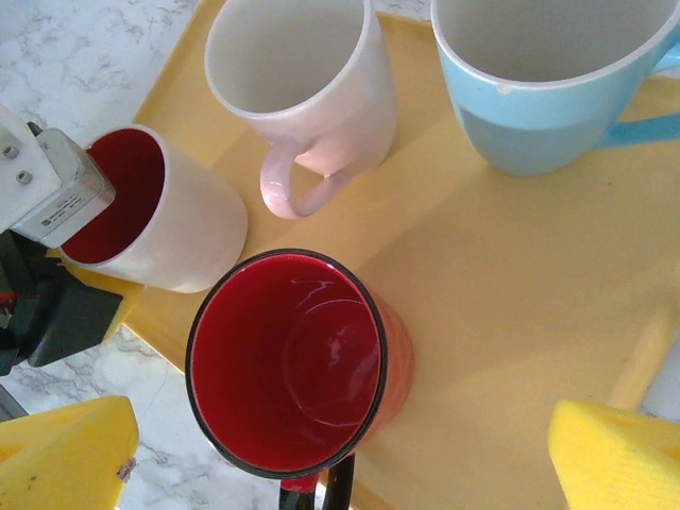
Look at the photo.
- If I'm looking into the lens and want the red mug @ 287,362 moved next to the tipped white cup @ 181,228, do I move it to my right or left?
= right
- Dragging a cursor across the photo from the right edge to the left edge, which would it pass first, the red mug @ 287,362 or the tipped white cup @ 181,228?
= the red mug
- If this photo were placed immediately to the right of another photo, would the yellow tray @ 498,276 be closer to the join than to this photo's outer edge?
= no
